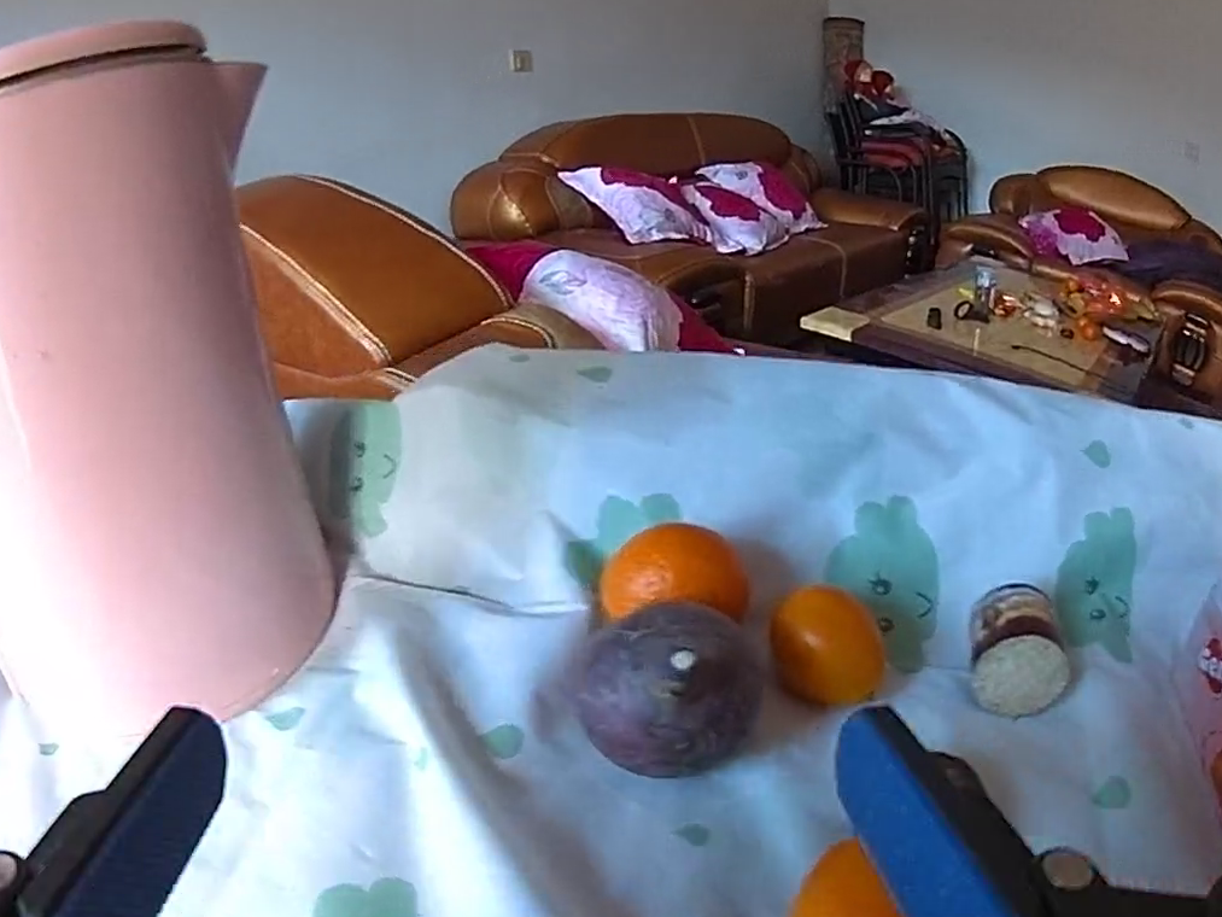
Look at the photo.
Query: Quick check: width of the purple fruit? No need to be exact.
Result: about 5 cm
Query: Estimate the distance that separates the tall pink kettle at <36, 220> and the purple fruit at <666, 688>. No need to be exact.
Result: about 20 cm
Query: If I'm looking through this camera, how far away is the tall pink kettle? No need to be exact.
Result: about 15 cm
